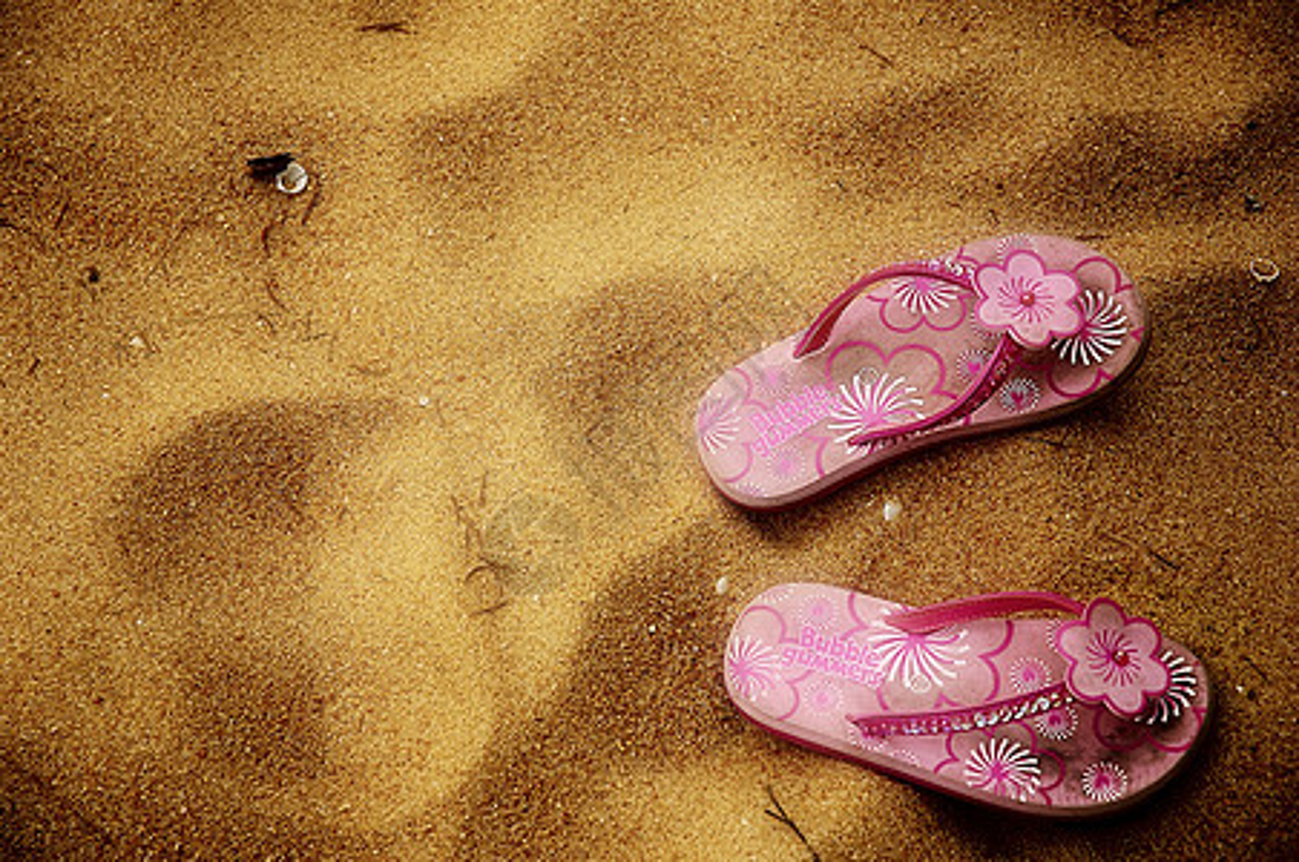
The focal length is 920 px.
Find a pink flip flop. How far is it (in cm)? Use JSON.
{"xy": [972, 693], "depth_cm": 45.6}
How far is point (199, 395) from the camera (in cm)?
51.5
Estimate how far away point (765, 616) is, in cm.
48.3
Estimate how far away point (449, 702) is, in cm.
47.7
